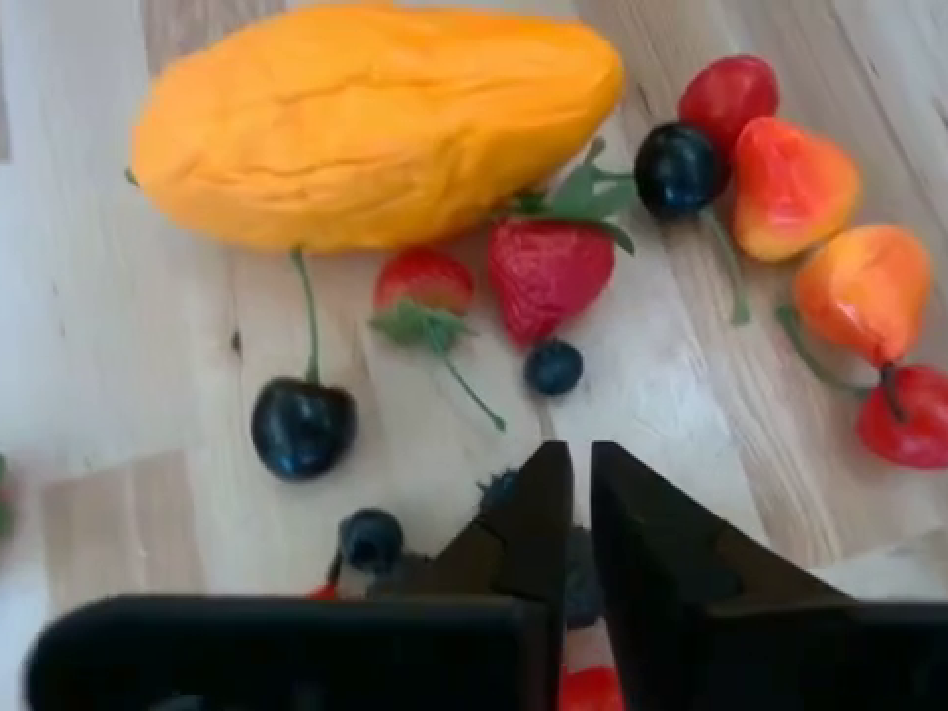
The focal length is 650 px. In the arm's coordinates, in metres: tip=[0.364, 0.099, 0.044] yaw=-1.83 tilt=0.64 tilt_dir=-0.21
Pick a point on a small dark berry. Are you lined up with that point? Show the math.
Small dark berry: at (552, 368)
Where the gripper would land, going straight down: (567, 493)
Gap right in the picture ≈ -0.004 m
Gap up in the picture ≈ 0.030 m
Picture right, in the arm's axes = (cos(yaw), sin(yaw)) = (cos(-1.83), sin(-1.83)) = (-0.256, -0.967)
Picture up, in the arm's axes = (-sin(yaw), cos(yaw)) = (0.967, -0.256)
Move = gap right · picture right + gap up · picture up = -0.004 · (-0.256, -0.967) + 0.030 · (0.967, -0.256) = (0.030, -0.004) m
Target = tip + move = (0.364, 0.099) + (0.030, -0.004) = (0.394, 0.095) m
Length of the move = √(0.030² + (-0.004)²) = 0.030 m
Lined up (within 0.02 m)? 0.030 ≥ 0.02, so no
